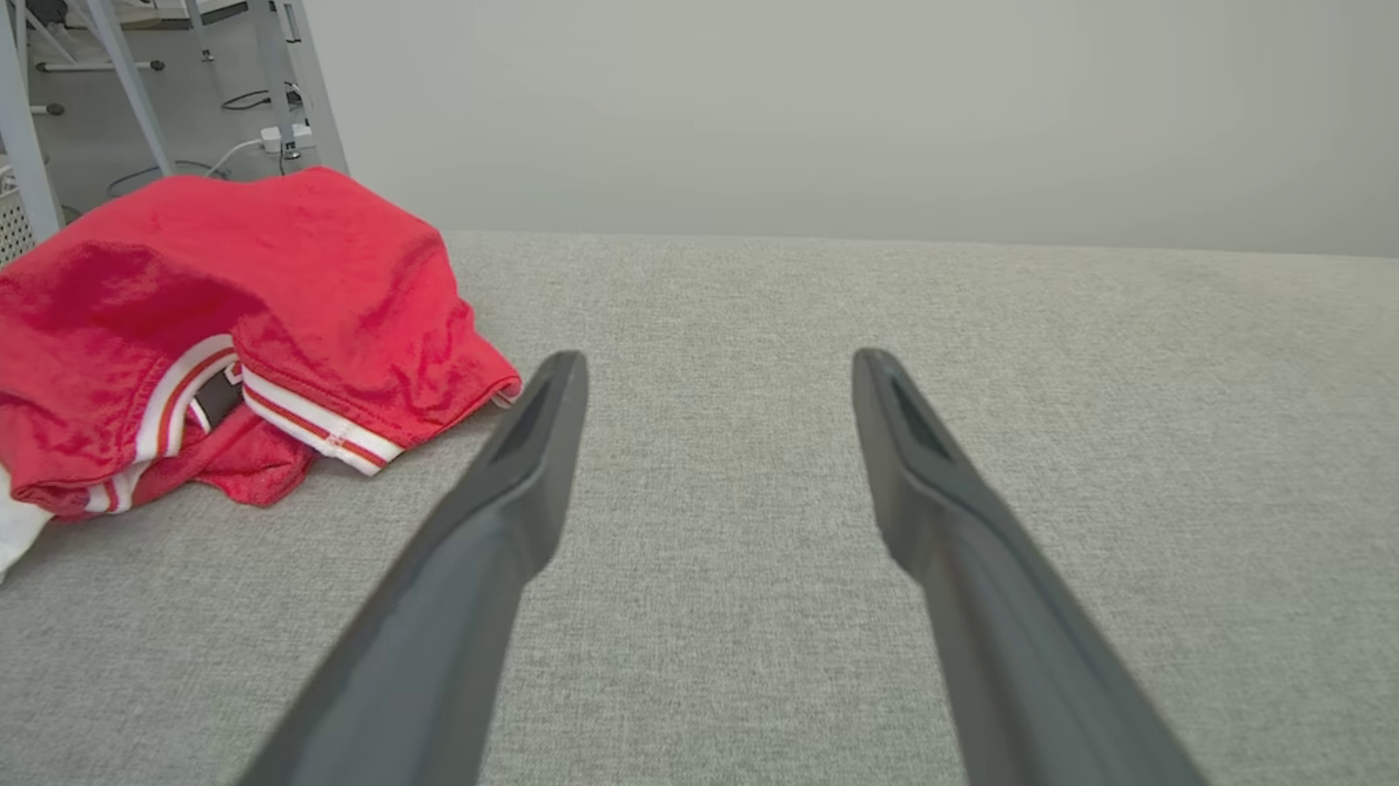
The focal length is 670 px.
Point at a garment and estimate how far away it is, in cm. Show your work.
Position in the image: (214, 336)
Edge pixels: (129, 196), (290, 489)
Apparent size = √((290 - 129)² + (489 - 196)²) = 334 px
Physical size ≈ 13.1 cm
Depth = focal length · physical size / apparent size = 670 · 13.1 / 334 = 26.3 cm
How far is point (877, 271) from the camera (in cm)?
41.0
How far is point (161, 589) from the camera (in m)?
0.22
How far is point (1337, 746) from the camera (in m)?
0.19
